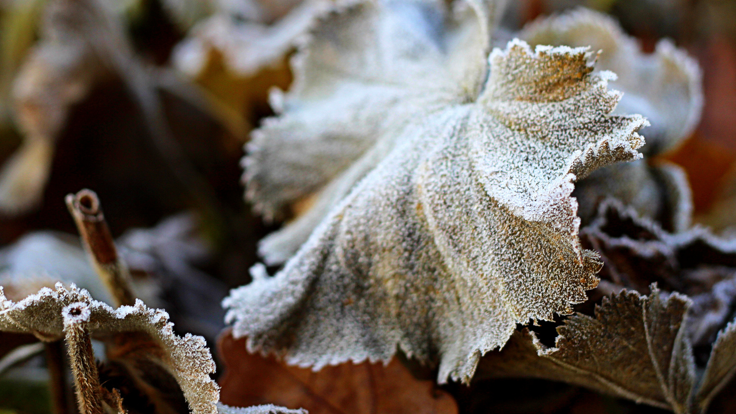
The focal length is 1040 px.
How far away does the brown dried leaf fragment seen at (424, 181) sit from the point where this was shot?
About 17.1 centimeters from the camera.
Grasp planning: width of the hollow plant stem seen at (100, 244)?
Best guess: 0.5 centimeters.
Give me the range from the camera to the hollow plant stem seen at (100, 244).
Maybe 18.2 centimeters.
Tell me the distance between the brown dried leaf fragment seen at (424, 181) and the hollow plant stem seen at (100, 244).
About 5.8 centimeters apart.
